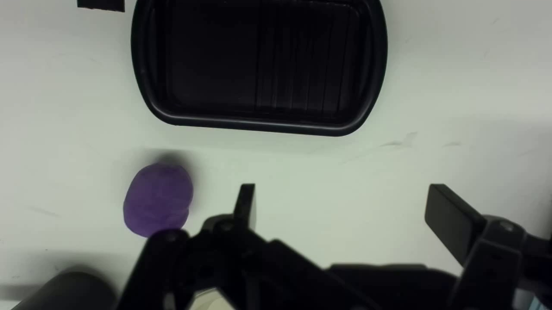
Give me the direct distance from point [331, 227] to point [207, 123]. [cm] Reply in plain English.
My estimate is 19.9 cm.
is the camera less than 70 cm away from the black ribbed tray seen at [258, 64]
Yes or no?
Yes
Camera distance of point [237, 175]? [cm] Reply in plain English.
Looks like 38.1 cm.
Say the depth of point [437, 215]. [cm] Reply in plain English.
It's about 14.9 cm away.
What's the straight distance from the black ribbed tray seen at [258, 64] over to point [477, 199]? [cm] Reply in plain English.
I'd say 31.1 cm.
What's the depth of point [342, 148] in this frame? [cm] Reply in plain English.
About 37.2 cm from the camera.
